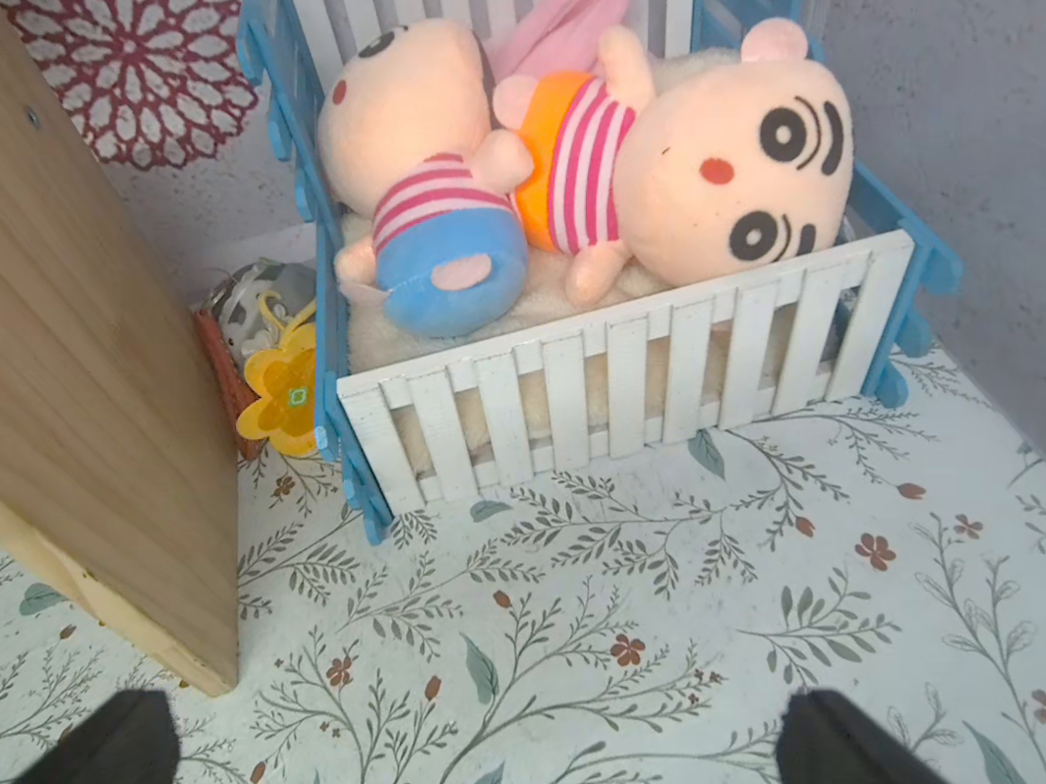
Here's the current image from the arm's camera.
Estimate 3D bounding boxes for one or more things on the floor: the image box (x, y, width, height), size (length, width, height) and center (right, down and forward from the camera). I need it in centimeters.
1. wooden board: [339, 378, 85, 137], [1.8, 1.0, 9.5], [-6.8, 3.3, 33.4] cm
2. wooden board: [475, 354, 58, 129], [2.0, 0.8, 9.2], [-0.8, 1.8, 34.0] cm
3. wooden board: [409, 372, 68, 128], [1.9, 0.7, 9.3], [-3.8, 2.6, 33.8] cm
4. wooden board: [542, 333, 48, 137], [2.0, 0.9, 9.3], [2.3, 1.0, 34.2] cm

